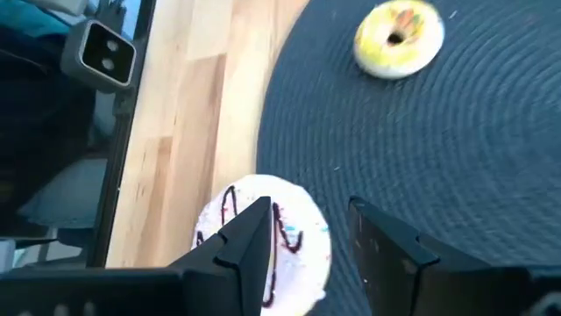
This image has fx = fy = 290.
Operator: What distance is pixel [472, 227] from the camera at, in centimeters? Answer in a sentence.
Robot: Pixel [472, 227] has a depth from the camera of 13.8 cm.
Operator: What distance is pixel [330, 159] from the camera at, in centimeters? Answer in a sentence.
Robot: Pixel [330, 159] has a depth from the camera of 17.4 cm.
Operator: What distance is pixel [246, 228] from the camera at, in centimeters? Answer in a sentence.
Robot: Pixel [246, 228] has a depth from the camera of 7.7 cm.
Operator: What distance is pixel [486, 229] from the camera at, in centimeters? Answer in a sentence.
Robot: Pixel [486, 229] has a depth from the camera of 13.6 cm.
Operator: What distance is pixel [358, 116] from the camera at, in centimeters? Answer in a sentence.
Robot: Pixel [358, 116] has a depth from the camera of 17.4 cm.
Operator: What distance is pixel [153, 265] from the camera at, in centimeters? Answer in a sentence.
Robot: Pixel [153, 265] has a depth from the camera of 20.2 cm.
